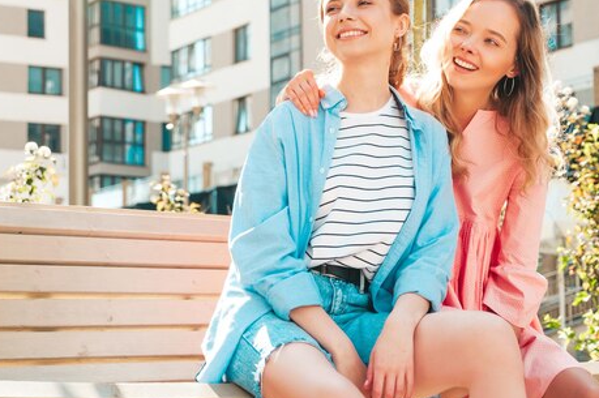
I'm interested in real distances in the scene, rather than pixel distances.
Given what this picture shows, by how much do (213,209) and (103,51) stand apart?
71.8 feet

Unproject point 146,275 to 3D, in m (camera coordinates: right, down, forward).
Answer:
(-0.52, 0.26, 3.79)

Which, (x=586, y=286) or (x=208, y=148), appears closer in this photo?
(x=586, y=286)

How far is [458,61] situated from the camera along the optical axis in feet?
11.3

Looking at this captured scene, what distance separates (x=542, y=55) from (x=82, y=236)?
1.59m

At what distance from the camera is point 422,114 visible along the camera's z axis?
3.23 metres

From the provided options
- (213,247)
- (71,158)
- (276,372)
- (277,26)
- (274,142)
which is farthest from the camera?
(277,26)

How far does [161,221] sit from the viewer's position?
3.93m

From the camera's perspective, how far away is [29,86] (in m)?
43.4

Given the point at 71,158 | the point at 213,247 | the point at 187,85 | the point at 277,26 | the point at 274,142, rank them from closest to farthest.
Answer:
the point at 274,142 → the point at 213,247 → the point at 71,158 → the point at 187,85 → the point at 277,26

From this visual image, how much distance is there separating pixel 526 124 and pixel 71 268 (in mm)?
1513

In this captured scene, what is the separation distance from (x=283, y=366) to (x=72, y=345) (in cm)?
128

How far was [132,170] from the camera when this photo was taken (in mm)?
44257

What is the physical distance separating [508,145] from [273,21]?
3102 cm

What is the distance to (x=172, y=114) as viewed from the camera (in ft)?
67.9

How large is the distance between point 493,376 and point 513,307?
0.64 m

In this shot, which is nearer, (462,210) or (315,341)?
(315,341)

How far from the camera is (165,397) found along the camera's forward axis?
7.71ft

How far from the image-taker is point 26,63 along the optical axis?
43.4m

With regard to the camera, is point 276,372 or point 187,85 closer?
point 276,372

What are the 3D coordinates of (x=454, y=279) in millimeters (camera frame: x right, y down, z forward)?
(454, 237, 3300)

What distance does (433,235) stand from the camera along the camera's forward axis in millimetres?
3043

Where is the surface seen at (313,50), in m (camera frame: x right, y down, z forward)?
(0.40, -4.17, 31.48)
